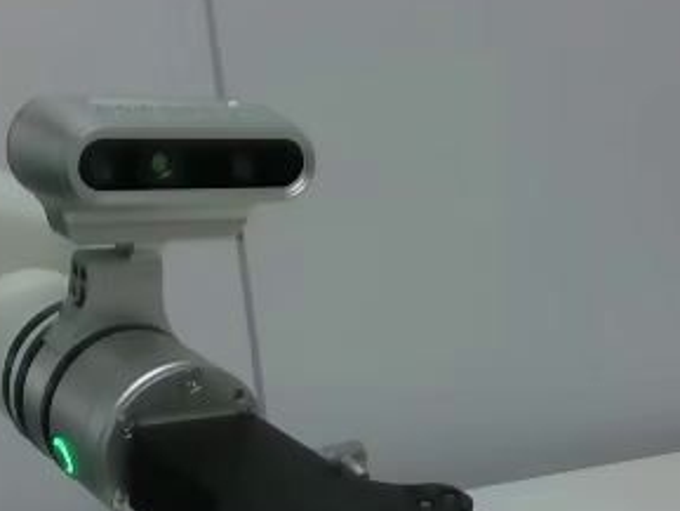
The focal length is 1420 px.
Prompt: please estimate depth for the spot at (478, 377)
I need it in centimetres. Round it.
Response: 87

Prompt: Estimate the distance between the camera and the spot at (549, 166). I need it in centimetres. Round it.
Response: 86

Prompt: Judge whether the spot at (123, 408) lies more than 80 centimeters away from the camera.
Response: No

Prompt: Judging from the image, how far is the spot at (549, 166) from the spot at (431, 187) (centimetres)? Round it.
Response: 7

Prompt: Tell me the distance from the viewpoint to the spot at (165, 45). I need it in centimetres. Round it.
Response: 81

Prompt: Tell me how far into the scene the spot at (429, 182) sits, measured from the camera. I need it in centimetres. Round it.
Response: 85

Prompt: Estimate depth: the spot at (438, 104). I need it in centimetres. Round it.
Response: 85

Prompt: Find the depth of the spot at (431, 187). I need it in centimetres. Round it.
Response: 85

